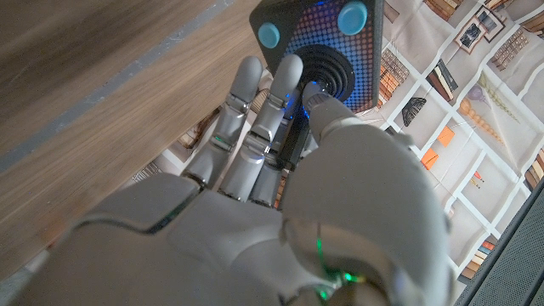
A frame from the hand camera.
distance camera the speaker at x=319, y=38
(1) 27.4 cm
(2) 18.6 cm
(3) 40.3 cm
(4) 12.7 cm
Answer: 4
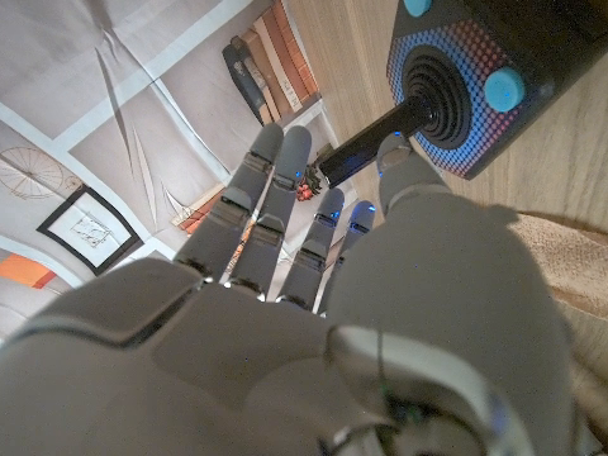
distance camera the point at x=118, y=93
(1) 58.5 cm
(2) 38.4 cm
Answer: 2
